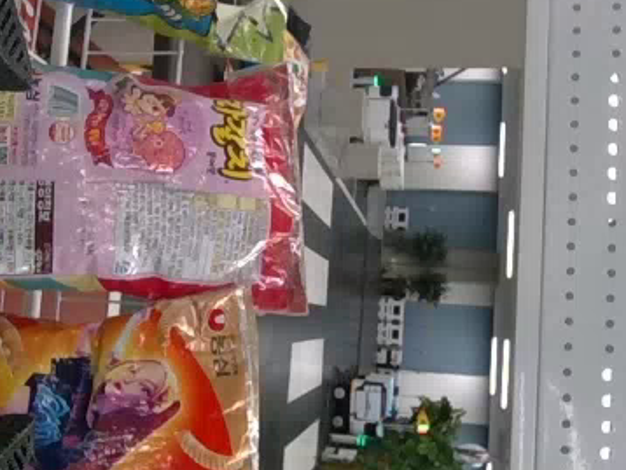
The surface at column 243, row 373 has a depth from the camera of 0.428 m.
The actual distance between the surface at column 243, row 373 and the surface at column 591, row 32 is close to 0.317 m.
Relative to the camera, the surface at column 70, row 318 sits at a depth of 0.429 m.
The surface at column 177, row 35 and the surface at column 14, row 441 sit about 0.388 m from each other.
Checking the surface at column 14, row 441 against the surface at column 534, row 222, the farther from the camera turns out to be the surface at column 534, row 222.
